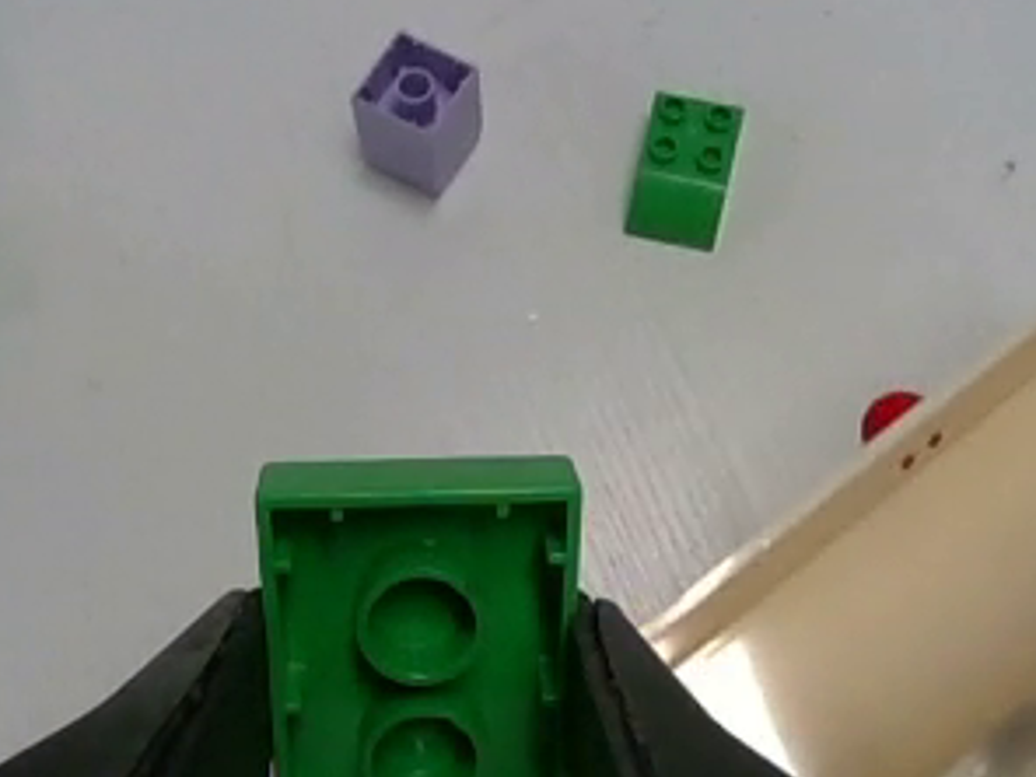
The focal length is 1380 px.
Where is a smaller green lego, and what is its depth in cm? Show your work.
Pixel: (680, 183)
Edge pixels: (669, 244), (698, 100)
Apparent size = sqrt((698 - 669)**2 + (244 - 100)**2) = 147 px
Real size ~ 5.1 cm
Distance = focal length * real size / apparent size = 1380 * 5.1 / 147 = 47.9 cm
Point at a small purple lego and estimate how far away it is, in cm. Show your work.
Pixel: (418, 106)
Edge pixels: (389, 176), (447, 52)
Apparent size = sqrt((447 - 389)**2 + (176 - 52)**2) = 137 px
Real size ~ 4.7 cm
Distance = focal length * real size / apparent size = 1380 * 4.7 / 137 = 47.3 cm
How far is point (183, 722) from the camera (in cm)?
10.5
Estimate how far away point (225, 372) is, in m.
0.473
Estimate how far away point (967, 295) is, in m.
0.471
